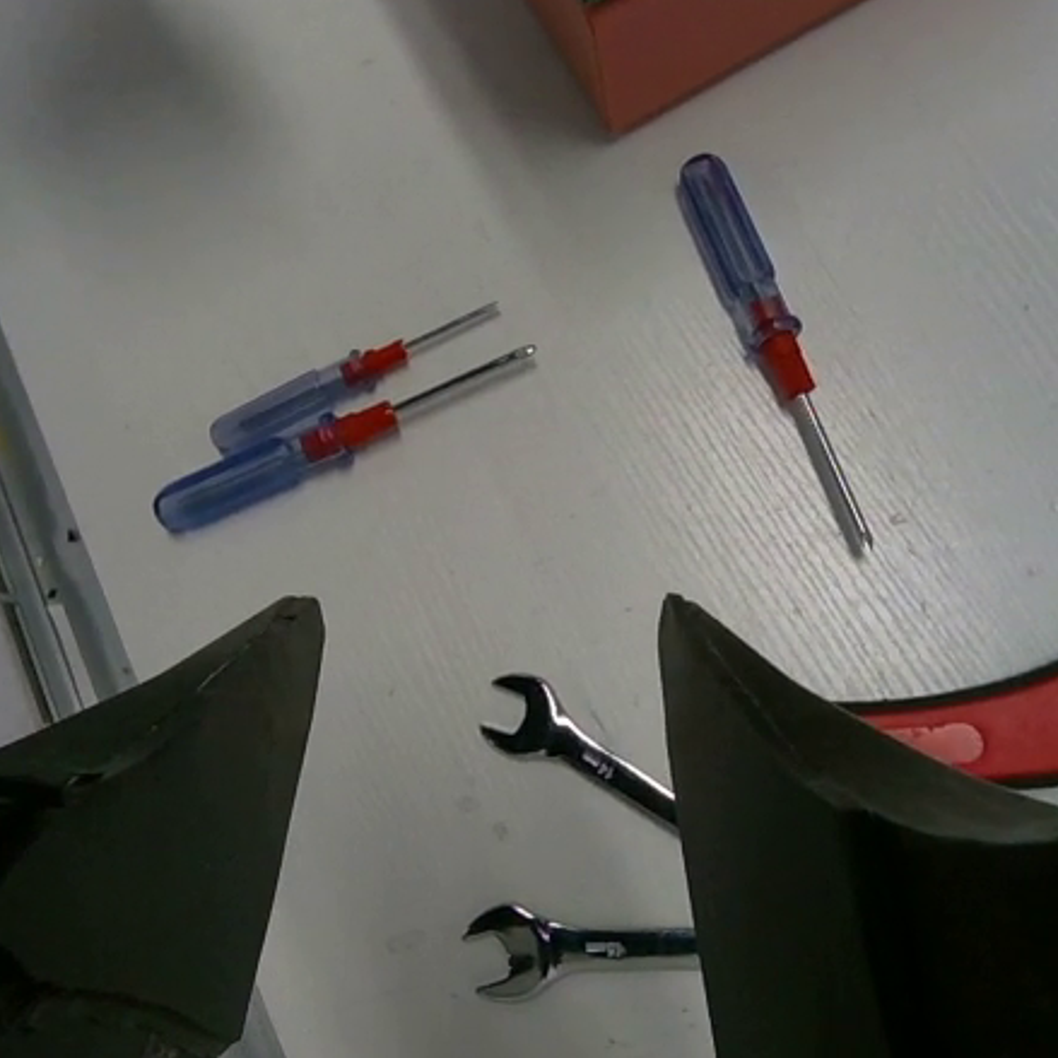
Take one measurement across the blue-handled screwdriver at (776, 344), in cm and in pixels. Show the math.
Real size ≈ 16.1 cm
Opposite edges: (689, 160), (871, 543)
Apparent size = √((871 − 689)² + (543 − 160)²) = 424 px
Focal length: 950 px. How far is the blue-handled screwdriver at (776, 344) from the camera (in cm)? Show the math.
Depth = focal length × real size / apparent size = 950 × 16.1 / 424 = 36.1 cm
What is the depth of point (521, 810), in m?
0.338
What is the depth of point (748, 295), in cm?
34.8
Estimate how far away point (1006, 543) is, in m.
0.326
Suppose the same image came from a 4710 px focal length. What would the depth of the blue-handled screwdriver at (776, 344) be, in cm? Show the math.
Depth = focal length × real size / apparent size = 4710 × 16.1 / 424 = 178.8 cm
